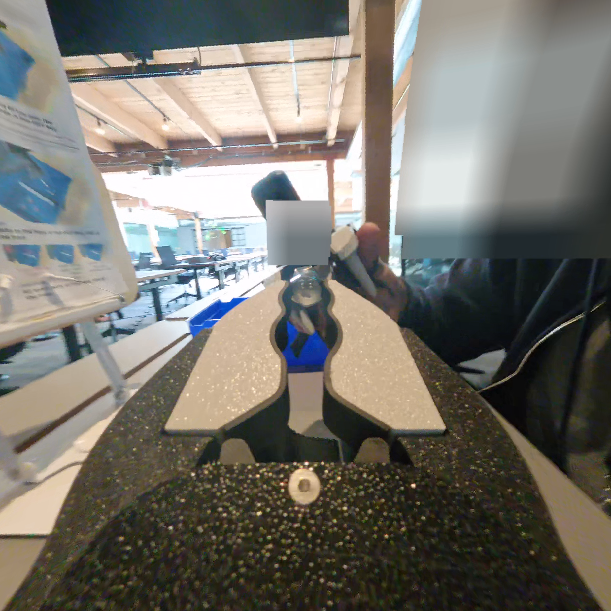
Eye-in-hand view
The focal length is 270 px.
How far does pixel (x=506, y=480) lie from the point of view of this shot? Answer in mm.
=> Approximately 53 millimetres.
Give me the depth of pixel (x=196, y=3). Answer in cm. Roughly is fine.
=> It's roughly 181 centimetres from the lens.
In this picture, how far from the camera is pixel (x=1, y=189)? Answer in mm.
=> Close to 277 millimetres.
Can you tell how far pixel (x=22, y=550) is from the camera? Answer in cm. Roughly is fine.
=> That's 21 centimetres.
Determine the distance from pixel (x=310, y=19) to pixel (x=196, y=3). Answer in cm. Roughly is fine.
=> Around 77 centimetres.
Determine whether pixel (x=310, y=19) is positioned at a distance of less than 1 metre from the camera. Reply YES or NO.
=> NO
